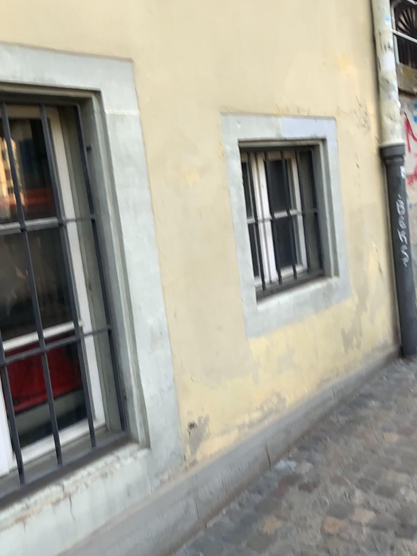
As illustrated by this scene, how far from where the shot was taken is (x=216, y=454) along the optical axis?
2610 millimetres

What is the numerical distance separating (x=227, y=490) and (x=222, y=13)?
209cm

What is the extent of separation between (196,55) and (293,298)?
4.23ft

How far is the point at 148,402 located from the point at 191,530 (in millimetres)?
568

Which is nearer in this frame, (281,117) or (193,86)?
(193,86)

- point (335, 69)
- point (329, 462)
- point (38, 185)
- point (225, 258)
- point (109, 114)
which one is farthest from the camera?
point (335, 69)

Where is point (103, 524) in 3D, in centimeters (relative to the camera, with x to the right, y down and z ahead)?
(-36, 86, 215)

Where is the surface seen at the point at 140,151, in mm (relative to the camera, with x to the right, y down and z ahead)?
(-259, -481, 2292)

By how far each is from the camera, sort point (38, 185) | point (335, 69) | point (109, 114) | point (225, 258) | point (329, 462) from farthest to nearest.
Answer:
point (335, 69) → point (329, 462) → point (225, 258) → point (38, 185) → point (109, 114)

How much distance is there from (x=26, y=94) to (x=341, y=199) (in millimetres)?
2026

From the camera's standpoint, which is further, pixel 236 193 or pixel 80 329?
pixel 236 193

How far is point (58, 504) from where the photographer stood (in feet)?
6.70

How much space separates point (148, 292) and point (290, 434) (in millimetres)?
1184

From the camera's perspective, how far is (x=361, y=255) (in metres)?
3.62

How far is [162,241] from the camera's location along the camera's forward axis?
2385 millimetres

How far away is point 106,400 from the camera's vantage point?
2375mm

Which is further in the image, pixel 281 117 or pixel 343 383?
pixel 343 383

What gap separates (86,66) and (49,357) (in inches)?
44.9

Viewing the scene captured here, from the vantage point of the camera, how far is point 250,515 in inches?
99.8

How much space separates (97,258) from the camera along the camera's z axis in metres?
2.29

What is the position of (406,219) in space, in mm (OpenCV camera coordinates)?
(1287, -383, 3906)

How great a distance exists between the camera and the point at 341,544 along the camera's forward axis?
227 centimetres

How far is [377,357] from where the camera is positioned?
3757 mm
